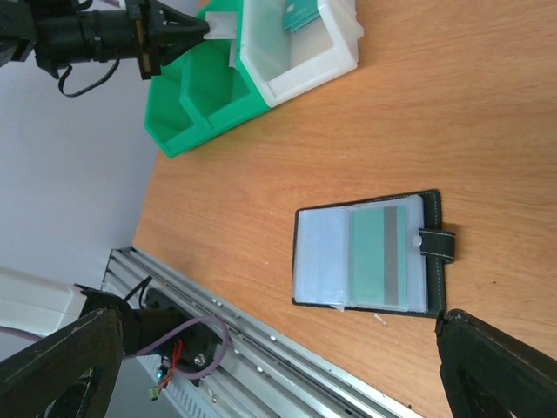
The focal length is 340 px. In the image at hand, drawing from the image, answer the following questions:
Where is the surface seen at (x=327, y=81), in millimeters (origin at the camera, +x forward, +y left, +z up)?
(400, -60, 146)

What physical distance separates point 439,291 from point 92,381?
25.2cm

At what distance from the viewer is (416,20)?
1.098 ft

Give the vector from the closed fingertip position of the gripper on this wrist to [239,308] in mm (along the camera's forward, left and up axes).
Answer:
(330, 46, -93)

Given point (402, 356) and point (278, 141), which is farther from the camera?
point (278, 141)

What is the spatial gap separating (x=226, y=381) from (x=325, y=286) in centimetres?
18.7

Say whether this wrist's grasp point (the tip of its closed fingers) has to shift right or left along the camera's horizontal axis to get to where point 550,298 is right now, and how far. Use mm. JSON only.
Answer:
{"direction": "right", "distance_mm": 179}

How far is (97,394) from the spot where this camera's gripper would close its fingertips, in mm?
48

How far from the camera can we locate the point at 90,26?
0.40m

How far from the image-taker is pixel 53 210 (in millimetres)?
646

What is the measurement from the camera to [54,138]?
62.5cm

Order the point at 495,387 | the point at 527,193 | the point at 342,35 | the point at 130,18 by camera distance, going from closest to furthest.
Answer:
1. the point at 495,387
2. the point at 527,193
3. the point at 342,35
4. the point at 130,18

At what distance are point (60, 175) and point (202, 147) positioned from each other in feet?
0.98

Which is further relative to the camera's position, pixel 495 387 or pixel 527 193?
pixel 527 193

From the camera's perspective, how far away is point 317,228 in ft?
1.17

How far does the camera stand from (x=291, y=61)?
0.45m

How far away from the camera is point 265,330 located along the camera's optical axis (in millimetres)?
392

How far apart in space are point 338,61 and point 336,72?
0.01m

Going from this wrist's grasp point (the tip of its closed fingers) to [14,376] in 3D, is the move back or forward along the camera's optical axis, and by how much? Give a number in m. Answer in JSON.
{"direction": "back", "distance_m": 0.036}

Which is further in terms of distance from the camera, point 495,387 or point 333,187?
point 333,187

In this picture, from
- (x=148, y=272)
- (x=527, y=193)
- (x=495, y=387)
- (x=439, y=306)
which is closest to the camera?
(x=495, y=387)

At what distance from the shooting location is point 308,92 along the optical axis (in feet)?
1.37

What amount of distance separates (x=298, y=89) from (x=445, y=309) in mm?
267

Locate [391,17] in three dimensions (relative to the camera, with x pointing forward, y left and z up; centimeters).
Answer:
(35.6, -12.1, 19.8)

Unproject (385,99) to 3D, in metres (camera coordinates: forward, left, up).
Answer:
(0.340, -0.109, 0.107)

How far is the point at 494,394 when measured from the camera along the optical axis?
70mm

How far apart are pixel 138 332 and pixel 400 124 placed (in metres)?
0.39
